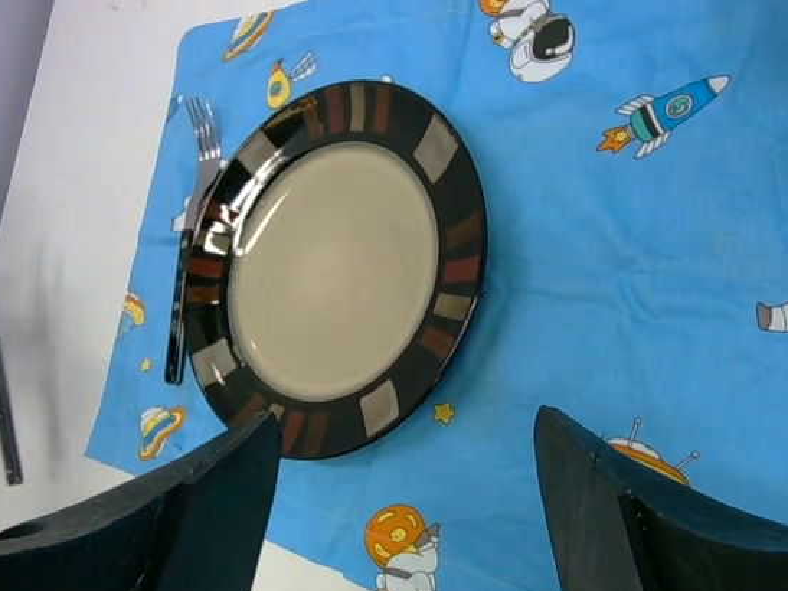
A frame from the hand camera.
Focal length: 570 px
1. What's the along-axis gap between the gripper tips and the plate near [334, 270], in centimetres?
About 18 centimetres.
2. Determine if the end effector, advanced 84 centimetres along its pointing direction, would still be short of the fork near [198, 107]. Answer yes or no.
No.
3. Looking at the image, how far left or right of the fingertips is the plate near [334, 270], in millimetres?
Left: 49 millimetres.
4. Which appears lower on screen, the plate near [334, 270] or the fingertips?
The fingertips.
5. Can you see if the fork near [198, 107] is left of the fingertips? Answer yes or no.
Yes.
